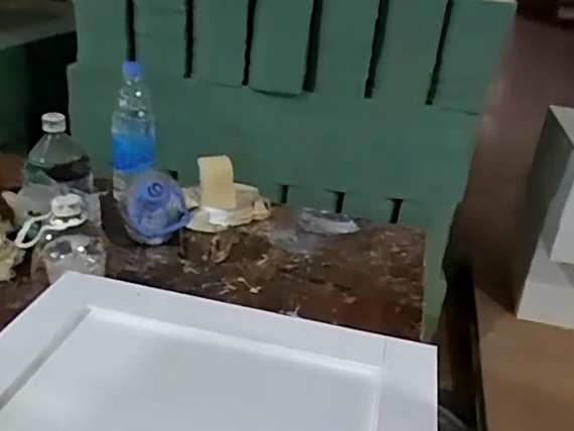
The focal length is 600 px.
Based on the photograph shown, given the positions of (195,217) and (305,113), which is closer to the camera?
(195,217)

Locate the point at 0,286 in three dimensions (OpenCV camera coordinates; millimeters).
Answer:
(-327, 81, 684)

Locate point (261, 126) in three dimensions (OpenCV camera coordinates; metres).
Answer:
(-0.056, -0.196, 1.320)

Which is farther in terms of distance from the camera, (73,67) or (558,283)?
(558,283)

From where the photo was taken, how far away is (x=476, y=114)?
53.94 inches

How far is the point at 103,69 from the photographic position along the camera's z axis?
131.5cm

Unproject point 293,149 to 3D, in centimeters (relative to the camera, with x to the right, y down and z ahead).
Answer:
(1.5, -14.9, 136.0)

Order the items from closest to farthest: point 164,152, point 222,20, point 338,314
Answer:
1. point 338,314
2. point 222,20
3. point 164,152

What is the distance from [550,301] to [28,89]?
1503 mm

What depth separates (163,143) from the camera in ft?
4.551

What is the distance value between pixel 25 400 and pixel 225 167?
0.494 metres

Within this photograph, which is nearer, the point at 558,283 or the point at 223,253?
the point at 223,253

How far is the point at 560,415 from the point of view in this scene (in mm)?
1275

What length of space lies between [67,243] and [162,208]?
0.390 ft

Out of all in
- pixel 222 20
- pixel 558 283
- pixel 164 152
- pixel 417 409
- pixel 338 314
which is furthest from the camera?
pixel 558 283

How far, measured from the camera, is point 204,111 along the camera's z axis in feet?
4.360

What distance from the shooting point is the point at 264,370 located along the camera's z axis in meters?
0.487

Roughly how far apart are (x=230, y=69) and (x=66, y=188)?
2.058 ft

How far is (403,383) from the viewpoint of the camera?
0.478 metres

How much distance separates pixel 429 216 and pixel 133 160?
0.921 metres

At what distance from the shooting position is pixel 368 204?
1.497m

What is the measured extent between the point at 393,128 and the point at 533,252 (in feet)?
2.330

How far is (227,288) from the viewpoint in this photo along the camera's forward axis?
72.5 cm
